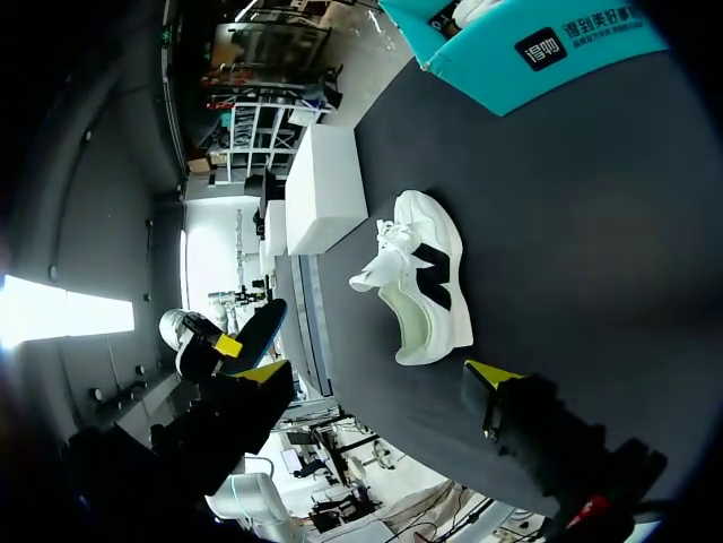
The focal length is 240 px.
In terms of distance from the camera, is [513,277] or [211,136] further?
[211,136]

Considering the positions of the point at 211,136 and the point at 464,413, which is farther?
the point at 211,136

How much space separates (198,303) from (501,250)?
5089 millimetres

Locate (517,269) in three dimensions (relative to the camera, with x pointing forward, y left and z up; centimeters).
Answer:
(28.0, -18.8, 1.2)

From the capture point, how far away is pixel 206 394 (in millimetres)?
61

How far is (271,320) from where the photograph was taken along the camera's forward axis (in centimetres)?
29.2

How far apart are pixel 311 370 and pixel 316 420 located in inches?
42.28

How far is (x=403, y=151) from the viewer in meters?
0.450

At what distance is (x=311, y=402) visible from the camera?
2065mm

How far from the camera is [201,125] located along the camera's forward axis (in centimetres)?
205.1

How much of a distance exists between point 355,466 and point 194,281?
14.178 feet

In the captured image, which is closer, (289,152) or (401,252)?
(401,252)

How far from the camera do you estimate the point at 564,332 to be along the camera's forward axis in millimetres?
224

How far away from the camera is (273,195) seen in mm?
3075

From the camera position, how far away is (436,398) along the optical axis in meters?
0.436

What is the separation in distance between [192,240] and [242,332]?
5.081 m

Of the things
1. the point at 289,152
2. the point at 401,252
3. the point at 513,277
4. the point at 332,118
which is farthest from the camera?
the point at 289,152

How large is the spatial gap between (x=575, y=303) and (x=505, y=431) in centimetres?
24.7

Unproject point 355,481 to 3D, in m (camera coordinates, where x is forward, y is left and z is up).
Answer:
(3.324, 0.448, -3.917)

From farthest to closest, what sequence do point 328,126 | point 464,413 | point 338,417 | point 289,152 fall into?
point 289,152
point 338,417
point 328,126
point 464,413

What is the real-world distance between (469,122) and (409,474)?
9.268 feet

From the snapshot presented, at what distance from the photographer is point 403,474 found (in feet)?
6.472

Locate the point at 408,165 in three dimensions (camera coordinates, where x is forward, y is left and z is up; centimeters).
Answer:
(44.6, -6.1, 23.1)
